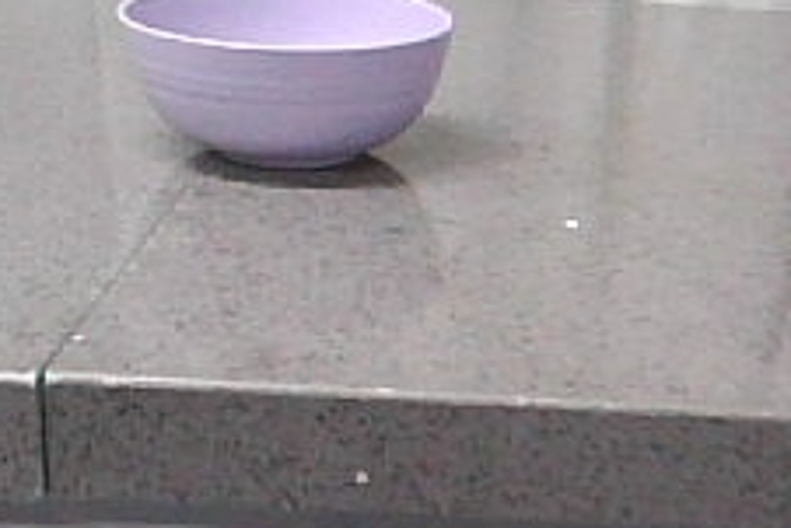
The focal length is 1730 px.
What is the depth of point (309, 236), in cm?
62.3
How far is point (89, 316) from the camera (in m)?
0.539
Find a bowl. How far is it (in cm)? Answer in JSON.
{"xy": [281, 75], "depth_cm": 64.9}
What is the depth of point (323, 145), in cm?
67.5
